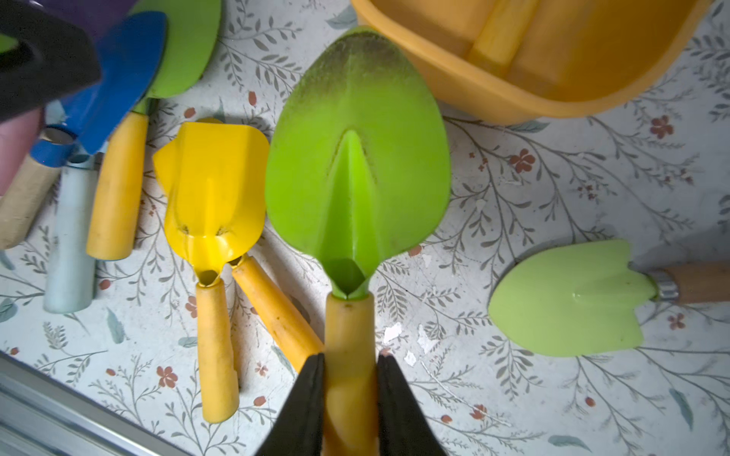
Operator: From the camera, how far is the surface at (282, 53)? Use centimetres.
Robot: Close to 18.5 cm.
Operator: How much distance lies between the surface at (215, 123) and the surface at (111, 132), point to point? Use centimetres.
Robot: It comes to 6.5 cm.
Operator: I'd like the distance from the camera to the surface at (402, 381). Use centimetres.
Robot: Around 7.8 cm.
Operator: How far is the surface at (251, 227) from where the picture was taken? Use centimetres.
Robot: Estimated at 17.2 cm.
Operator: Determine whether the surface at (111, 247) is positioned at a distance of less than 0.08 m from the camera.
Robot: No.
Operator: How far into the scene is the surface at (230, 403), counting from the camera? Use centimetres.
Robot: That's 18.7 cm.
